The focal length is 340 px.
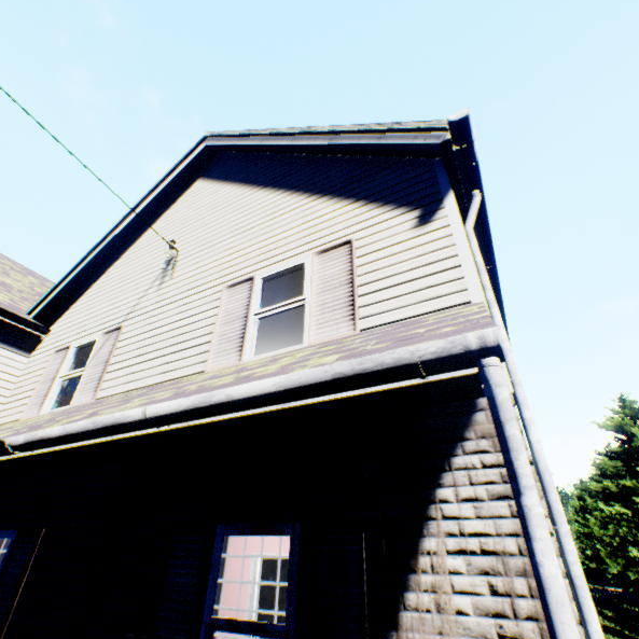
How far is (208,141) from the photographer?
886cm

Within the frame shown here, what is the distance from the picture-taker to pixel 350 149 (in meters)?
5.59

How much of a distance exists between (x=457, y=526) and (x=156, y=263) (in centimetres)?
746

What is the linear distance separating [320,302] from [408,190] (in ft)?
6.75

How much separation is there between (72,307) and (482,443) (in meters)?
9.72

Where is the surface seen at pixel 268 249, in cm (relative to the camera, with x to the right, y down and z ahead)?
(-85, -119, 586)

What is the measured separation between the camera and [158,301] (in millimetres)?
6817

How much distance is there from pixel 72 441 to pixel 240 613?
600 cm

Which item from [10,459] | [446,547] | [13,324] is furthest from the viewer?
[13,324]

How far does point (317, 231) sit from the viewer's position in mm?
5449

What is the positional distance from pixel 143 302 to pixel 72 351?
6.86 ft

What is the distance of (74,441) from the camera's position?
3.48 m

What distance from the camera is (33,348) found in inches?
342

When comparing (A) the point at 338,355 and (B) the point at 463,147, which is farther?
(B) the point at 463,147

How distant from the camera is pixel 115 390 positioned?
598cm

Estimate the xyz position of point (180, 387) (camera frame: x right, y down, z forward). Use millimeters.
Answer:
(-1608, 784, 4040)

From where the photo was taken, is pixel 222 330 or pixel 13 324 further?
pixel 13 324

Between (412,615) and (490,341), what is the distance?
7.26 feet

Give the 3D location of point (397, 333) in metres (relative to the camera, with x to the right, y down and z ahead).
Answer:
(0.68, 0.12, 3.00)

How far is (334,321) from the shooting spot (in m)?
4.31

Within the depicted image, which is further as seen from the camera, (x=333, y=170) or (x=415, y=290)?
(x=333, y=170)

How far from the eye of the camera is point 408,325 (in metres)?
3.27

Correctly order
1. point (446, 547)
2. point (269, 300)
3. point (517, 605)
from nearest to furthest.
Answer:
1. point (517, 605)
2. point (446, 547)
3. point (269, 300)
